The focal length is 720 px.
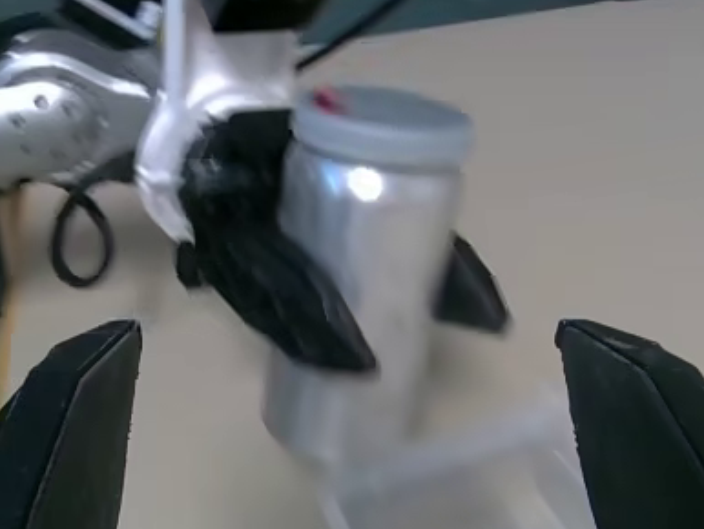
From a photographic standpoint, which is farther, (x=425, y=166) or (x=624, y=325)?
(x=624, y=325)

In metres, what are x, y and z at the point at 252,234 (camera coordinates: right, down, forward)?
(-0.030, -0.009, 0.211)

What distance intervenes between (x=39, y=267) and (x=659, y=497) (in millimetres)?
383

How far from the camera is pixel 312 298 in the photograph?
196 millimetres

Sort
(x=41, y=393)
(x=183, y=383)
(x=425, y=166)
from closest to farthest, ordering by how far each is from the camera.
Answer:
(x=41, y=393) < (x=425, y=166) < (x=183, y=383)

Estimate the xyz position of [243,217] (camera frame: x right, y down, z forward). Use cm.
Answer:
(-3.3, -1.4, 21.8)

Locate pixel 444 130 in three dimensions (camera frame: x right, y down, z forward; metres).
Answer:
(0.023, -0.034, 0.190)

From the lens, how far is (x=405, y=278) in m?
0.20

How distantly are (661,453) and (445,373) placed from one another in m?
0.23

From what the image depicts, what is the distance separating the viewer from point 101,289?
0.38 metres

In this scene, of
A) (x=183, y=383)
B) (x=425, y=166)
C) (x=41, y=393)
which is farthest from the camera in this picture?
(x=183, y=383)

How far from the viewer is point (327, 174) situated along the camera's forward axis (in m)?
0.19

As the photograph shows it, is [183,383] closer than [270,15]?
No

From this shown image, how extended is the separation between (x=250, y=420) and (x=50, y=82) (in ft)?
0.50

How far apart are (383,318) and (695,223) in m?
0.28

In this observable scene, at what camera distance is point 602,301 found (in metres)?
0.35

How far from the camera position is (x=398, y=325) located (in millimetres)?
209

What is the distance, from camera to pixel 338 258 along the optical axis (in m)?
0.20

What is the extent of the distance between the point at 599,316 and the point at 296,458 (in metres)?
0.16

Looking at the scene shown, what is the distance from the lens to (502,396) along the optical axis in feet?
1.00

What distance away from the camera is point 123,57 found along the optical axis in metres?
0.28

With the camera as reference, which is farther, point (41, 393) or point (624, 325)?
point (624, 325)
